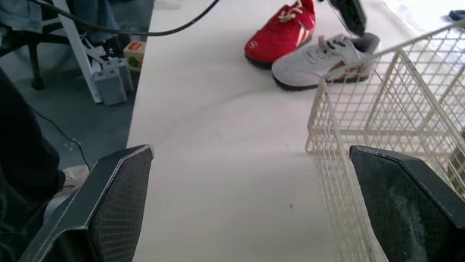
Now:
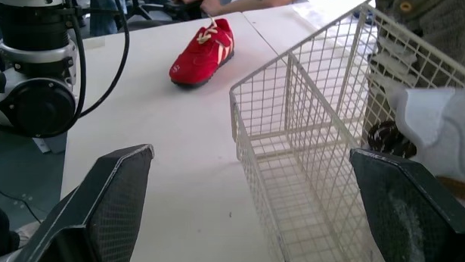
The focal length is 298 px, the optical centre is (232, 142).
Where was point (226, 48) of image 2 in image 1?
[307, 31]
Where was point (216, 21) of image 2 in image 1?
[301, 1]
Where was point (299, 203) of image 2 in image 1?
hidden
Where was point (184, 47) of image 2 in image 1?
[264, 23]
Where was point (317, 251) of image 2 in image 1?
out of view
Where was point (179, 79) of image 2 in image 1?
[255, 56]
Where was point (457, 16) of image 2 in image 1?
out of view
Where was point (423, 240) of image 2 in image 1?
on the gripper
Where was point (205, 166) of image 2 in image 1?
[272, 151]
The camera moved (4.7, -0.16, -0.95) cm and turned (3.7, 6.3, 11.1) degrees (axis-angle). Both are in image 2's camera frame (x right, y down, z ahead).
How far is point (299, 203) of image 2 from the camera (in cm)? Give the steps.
In image 1: hidden, so can't triangulate
Depth by eye ≈ 33.2 cm
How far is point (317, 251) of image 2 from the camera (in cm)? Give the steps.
In image 1: out of view, so can't triangulate
Depth by eye ≈ 29.1 cm
